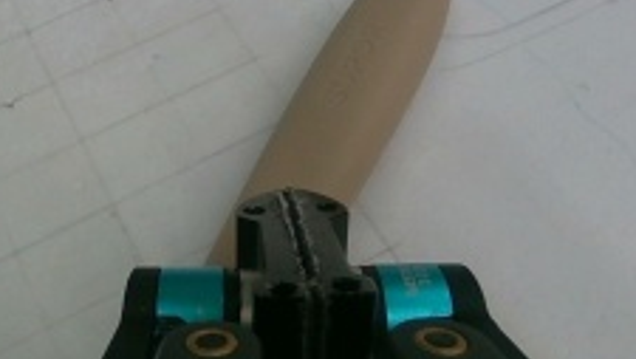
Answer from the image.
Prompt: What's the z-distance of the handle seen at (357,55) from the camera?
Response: 14.2 cm

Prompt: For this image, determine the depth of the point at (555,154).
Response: 14.8 cm

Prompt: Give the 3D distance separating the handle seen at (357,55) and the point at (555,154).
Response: 5.0 cm

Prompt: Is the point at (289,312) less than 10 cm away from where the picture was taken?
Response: yes

